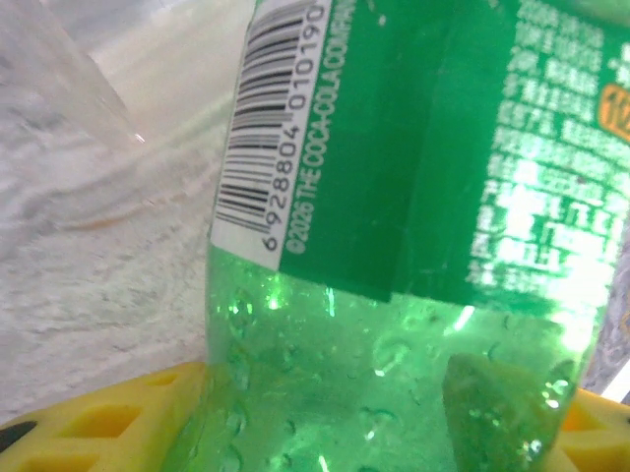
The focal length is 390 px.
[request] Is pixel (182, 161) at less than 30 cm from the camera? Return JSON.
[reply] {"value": true}
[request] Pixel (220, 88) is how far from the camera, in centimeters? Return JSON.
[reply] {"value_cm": 13.8}
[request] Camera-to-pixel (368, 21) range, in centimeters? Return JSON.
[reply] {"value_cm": 5.4}
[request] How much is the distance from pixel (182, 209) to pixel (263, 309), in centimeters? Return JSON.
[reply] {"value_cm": 8.3}
